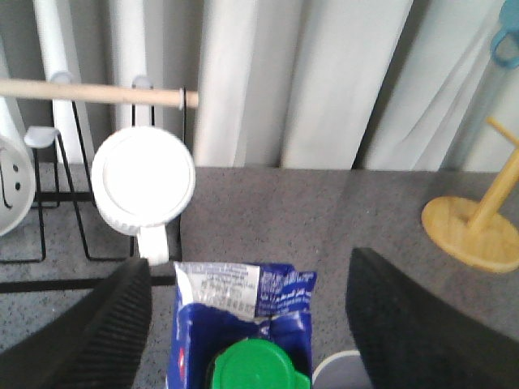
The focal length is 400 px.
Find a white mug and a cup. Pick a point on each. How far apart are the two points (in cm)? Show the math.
White mug: pixel (17, 172), depth ≈ 32.7 cm
Cup: pixel (143, 166), depth ≈ 30.4 cm
Difference across the image ≈ 10.9 cm
Depth difference = 32.7 − 30.4 = 2.3 cm
Straight-line distance = √(difference across the image² + depth difference²) = √(10.9² + 2.3²) = 11.1 cm
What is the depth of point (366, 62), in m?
0.51
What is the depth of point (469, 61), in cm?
53.0
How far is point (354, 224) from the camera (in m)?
0.52
